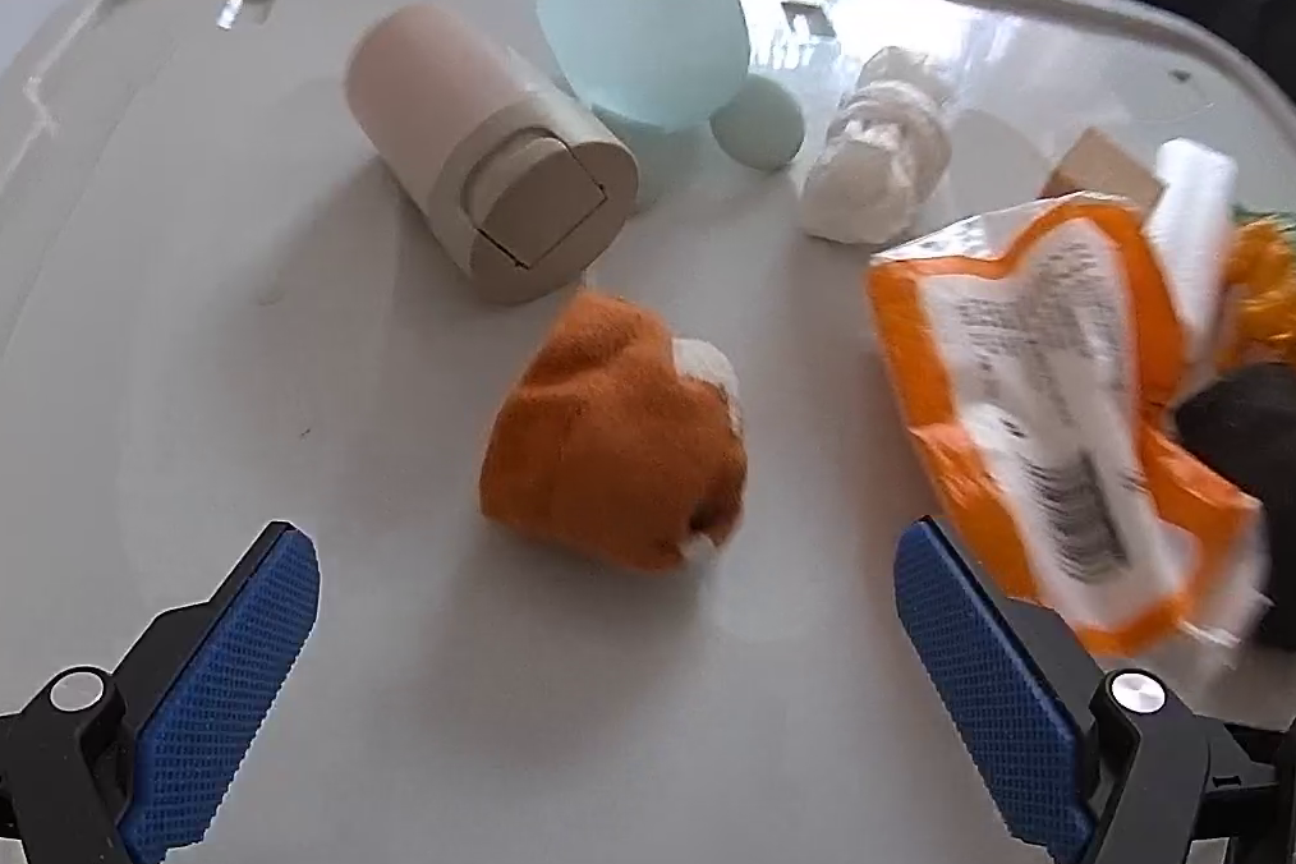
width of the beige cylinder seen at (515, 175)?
4.3 cm

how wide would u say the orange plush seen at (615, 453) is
4.5 cm

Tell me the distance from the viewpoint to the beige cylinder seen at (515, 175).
16.5 cm

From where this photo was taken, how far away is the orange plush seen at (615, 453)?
13.4 cm

